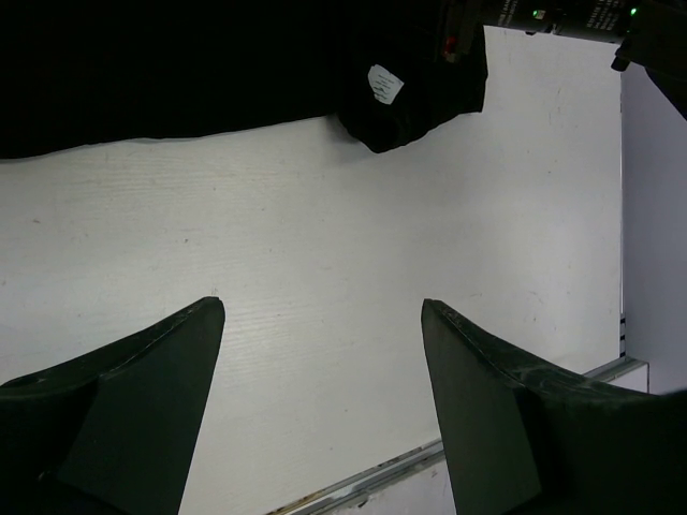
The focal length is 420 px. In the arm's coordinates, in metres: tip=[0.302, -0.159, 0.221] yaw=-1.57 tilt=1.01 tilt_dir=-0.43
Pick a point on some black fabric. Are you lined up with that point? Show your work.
Black fabric: at (97, 72)
Where the gripper would land if lowered vertically: (182, 281)
Offset right in the picture ≈ -0.058 m
Offset up in the picture ≈ 0.141 m
Picture right, in the arm's axes = (cos(yaw), sin(yaw)) = (cos(-1.57), sin(-1.57)) = (0.001, -1.000)
Picture up, in the arm's axes = (-sin(yaw), cos(yaw)) = (1.000, 0.001)
Move = offset right * picture right + offset up * picture up = -0.058 * (0.001, -1.000) + 0.141 * (1.000, 0.001) = (0.141, 0.058) m
Goal = tip + move = (0.302, -0.159) + (0.141, 0.058) = (0.443, -0.101) m
Distance to move = sqrt(0.141^2 + 0.058^2) = 0.152 m
Lined up (within 0.02 m)? 0.152 >= 0.02, so no
